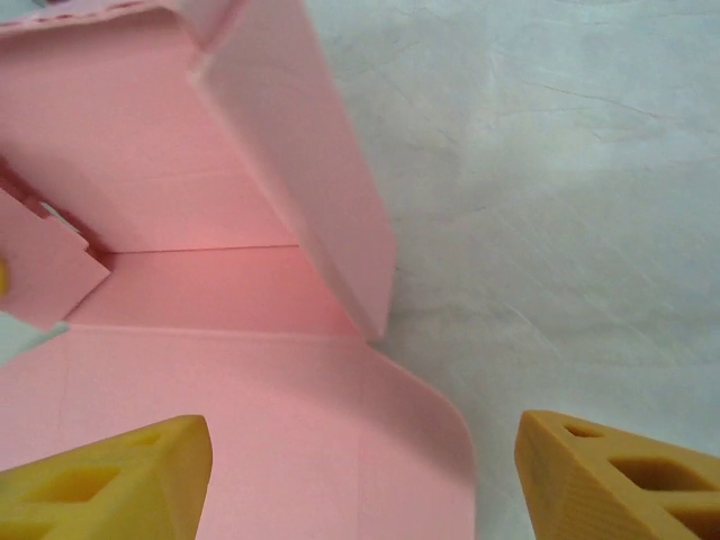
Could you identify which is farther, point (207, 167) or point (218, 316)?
point (218, 316)

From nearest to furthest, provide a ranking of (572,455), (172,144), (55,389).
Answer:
(572,455), (172,144), (55,389)

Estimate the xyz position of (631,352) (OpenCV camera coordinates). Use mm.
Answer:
(101, 30, 160)

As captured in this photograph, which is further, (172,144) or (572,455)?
(172,144)

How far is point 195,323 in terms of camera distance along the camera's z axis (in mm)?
191

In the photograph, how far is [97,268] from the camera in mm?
199

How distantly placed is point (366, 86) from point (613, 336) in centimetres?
15.0

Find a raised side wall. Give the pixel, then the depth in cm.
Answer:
(305,169), 10.0 cm

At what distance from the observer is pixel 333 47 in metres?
0.216

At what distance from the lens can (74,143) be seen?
144mm

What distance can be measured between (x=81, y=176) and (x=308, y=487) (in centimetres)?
14.2

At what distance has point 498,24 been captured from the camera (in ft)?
0.658

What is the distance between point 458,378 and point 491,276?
0.042 meters

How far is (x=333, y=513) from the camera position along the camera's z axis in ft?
0.527

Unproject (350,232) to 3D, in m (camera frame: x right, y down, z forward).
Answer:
(-0.001, -0.011, 0.125)

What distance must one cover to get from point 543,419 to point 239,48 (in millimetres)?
88

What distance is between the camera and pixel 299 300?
7.08 inches

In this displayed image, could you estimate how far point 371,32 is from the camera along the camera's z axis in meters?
0.214
